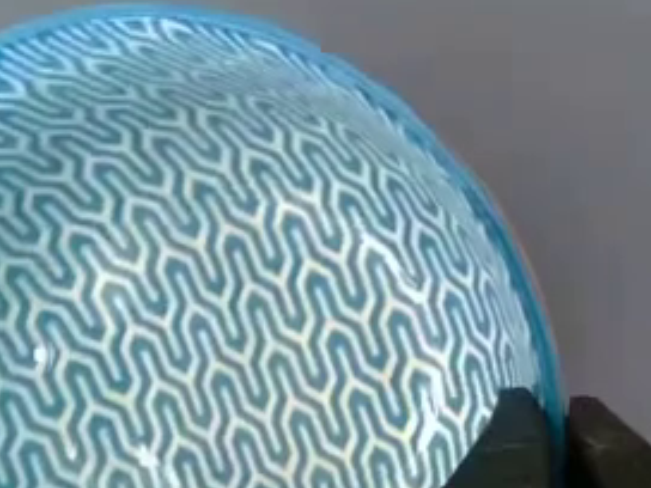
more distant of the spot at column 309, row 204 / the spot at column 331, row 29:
the spot at column 331, row 29
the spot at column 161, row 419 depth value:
15.0 centimetres
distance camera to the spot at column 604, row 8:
15.2 centimetres
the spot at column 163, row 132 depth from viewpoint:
14.2 centimetres
